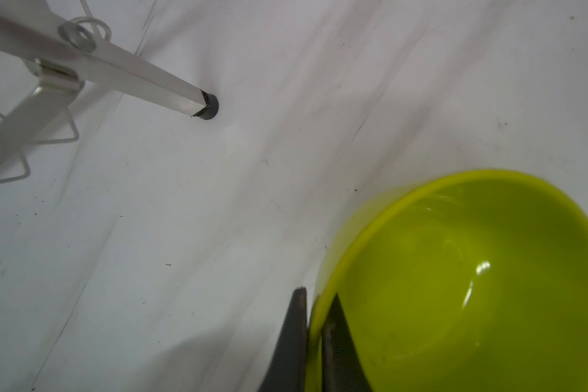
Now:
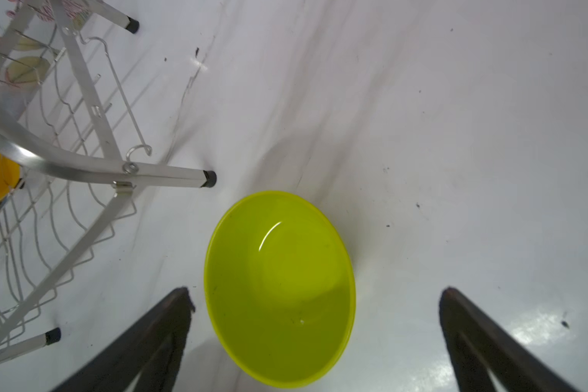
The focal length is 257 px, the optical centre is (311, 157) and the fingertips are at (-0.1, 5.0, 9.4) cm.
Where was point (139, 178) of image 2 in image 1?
[95, 67]
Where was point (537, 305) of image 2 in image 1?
out of view
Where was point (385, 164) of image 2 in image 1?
[500, 119]
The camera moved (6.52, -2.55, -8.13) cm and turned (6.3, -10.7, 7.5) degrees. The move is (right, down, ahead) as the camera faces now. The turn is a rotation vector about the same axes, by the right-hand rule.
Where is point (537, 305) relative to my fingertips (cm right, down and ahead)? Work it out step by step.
Match in image 1: out of view, so can't triangulate
Estimated depth ≈ 15.5 cm
Right of the camera ≈ 13.7 cm
Down from the camera ≈ 8.4 cm
Offset = (right, down, depth) - fingertips = (13.7, 8.4, 15.5) - (-0.1, 5.0, 9.4) = (13.8, 3.4, 6.1) cm
Between the fingers? no
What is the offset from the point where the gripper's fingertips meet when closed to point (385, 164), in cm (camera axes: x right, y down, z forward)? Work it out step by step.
Match in image 1: (500, 119)
Lens distortion: small
Without the rotation = (500, 119) rotated by (-6.3, 10.7, -7.5) degrees = (576, 112)
Parallax in x = 576 - 385 = 191 px
Pixels from centre = 576 - 311 = 265 px
Depth = (focal length * move right - pixels from centre * move ahead) / parallax = (257 * 6.52 - 265 * (-8.13)) / 191 = (1675.64 - (-2154.45)) / 191 = 3830.09 / 191 = 20.1 cm
Right of the camera = (x - centre x) * depth / focal length = (385 - 311) * 20.1 / 257 = 5.8 cm
Down from the camera = (y - centre y) * depth / focal length = (164 - 157) * 20.1 / 257 = 0.5 cm
Offset = (right, down, depth) - fingertips = (5.8, 0.5, 20.1) - (-0.1, 5.0, 9.4) = (5.9, -4.5, 10.7) cm
Between the fingers? no
